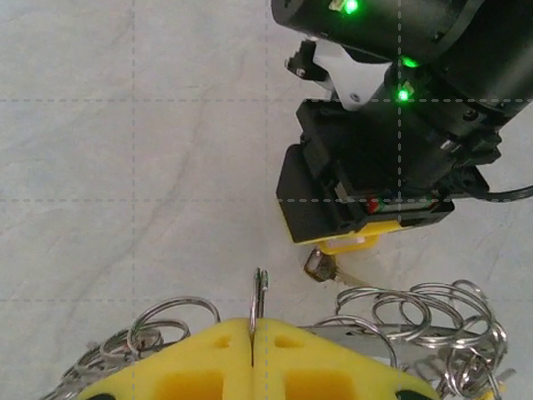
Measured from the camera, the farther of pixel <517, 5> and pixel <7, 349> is pixel <7, 349>.
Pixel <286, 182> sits 10.7 inches from the camera.
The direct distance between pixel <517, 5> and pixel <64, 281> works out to 12.2 inches.
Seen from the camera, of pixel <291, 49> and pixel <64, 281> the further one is pixel <291, 49>.
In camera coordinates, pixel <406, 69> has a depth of 7.6 inches.
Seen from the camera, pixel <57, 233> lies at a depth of 13.3 inches.
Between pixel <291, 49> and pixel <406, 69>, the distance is 10.8 inches.
